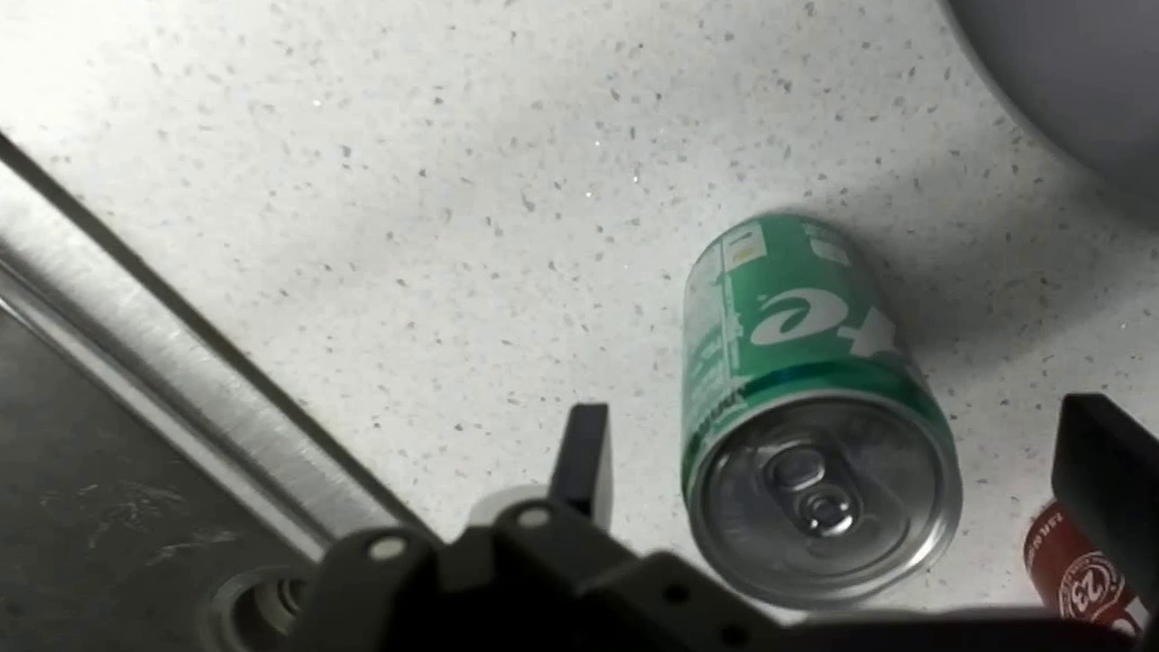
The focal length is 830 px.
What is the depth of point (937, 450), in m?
0.157
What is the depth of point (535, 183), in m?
0.239
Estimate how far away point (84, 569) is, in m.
0.475
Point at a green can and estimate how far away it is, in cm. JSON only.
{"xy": [813, 393], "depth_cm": 15.4}
